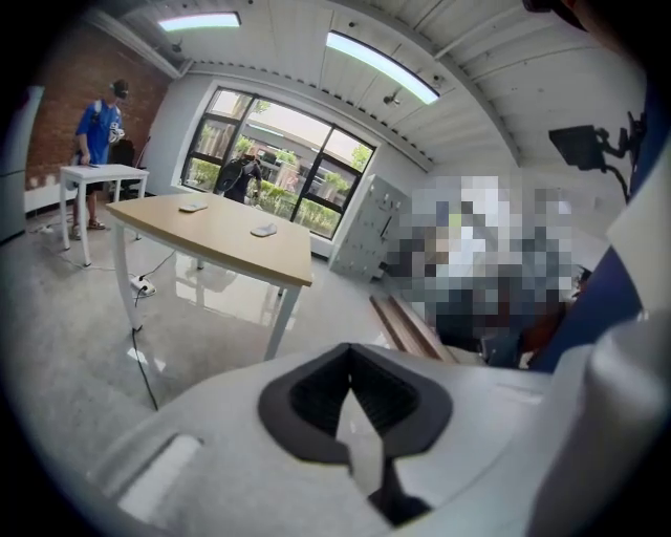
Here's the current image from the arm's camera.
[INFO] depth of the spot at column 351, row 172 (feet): 8.9
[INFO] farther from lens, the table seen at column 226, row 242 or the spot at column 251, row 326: spot at column 251, row 326
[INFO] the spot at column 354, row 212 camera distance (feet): 8.0
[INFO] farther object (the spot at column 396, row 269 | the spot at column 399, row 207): spot at column 396, row 269
